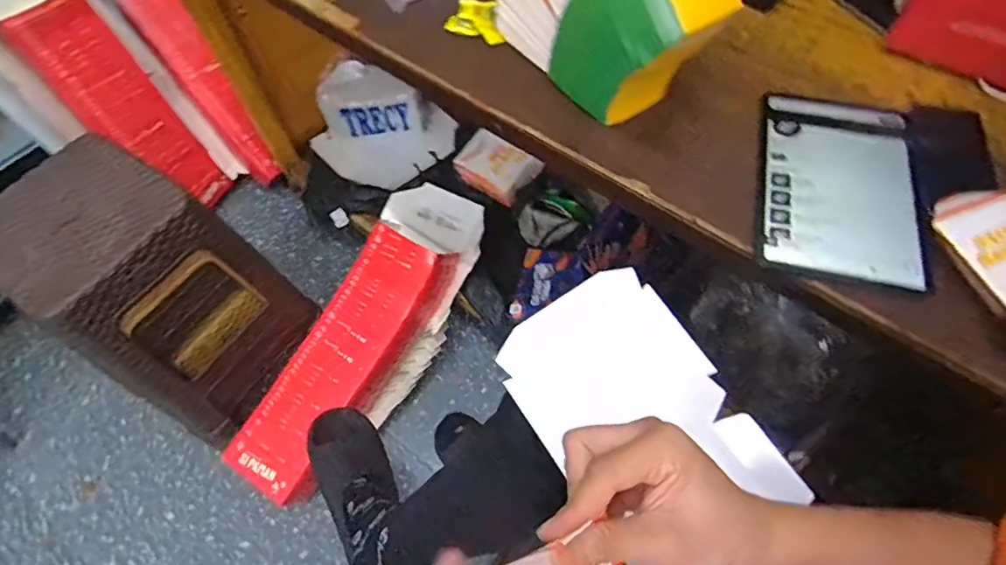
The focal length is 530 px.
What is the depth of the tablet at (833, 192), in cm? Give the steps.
Opposite edges: (843, 103), (844, 277)
Real span: about 18.5 cm
Apparent span = sqrt((844 - 843)^2 + (277 - 103)^2) = 174 px
Distance = focal length * real span / apparent span = 530 * 18.5 / 174 = 56.4 cm
